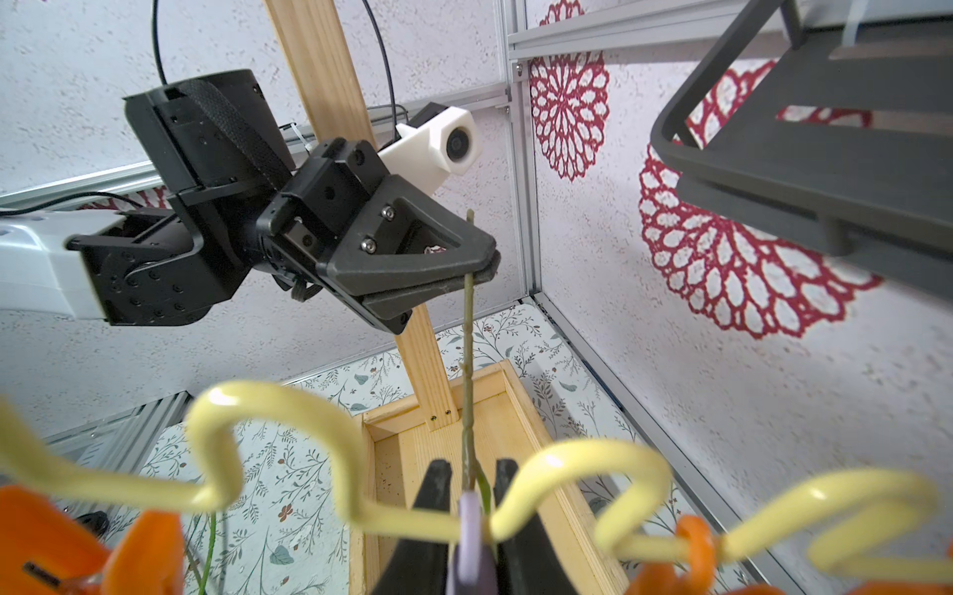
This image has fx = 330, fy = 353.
Measure how far the lilac clip at column 470, row 536 is from the gripper's fingertips. Answer in cm. Roughly is fine. Answer in a sentence.
Answer: Distance is 3 cm.
